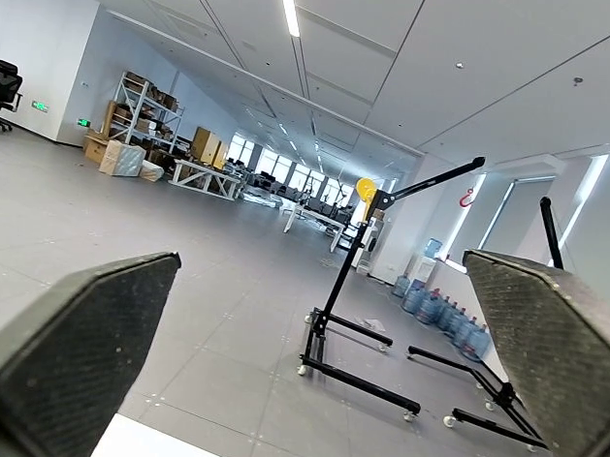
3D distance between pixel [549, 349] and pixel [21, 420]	100 mm
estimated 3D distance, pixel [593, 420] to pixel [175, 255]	110 mm
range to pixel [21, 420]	48 mm
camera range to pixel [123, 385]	73 mm
